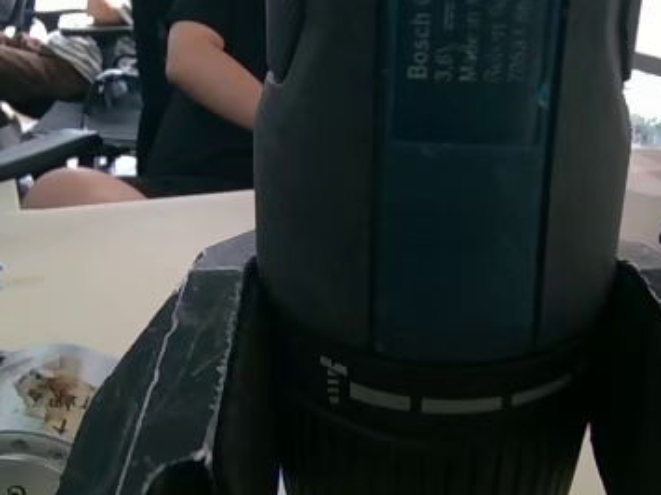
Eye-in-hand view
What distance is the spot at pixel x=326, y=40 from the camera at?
6.1 cm.
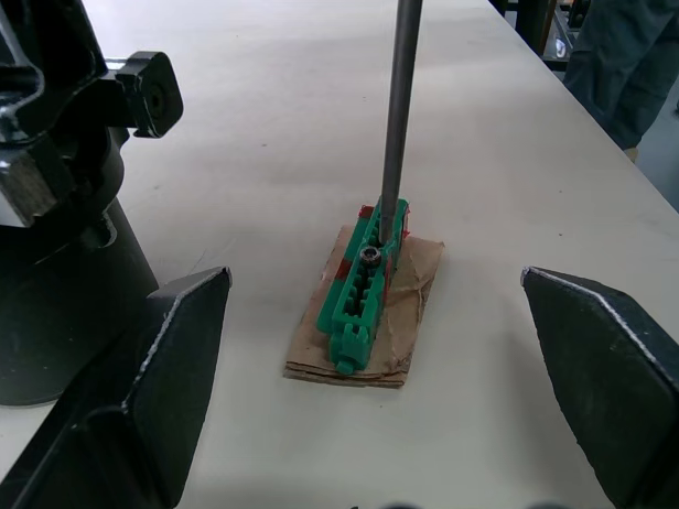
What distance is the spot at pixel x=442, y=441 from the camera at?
8.4 cm.
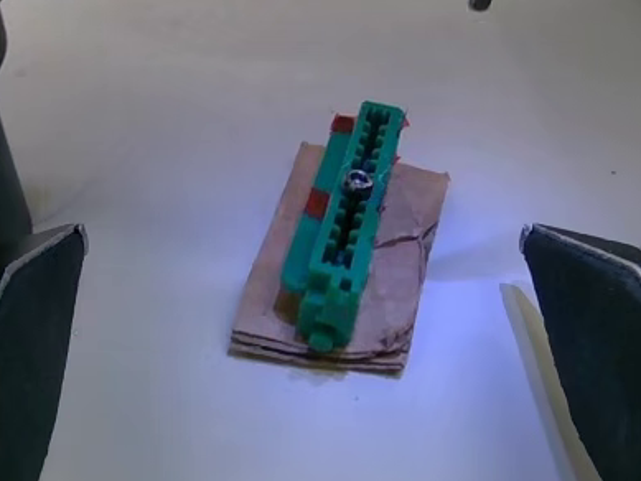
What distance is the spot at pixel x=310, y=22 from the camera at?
16.6 cm.
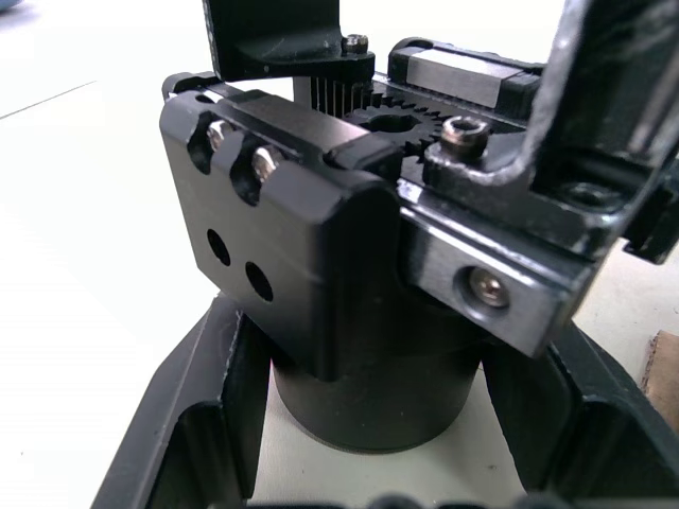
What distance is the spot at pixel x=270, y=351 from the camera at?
7.6 cm.
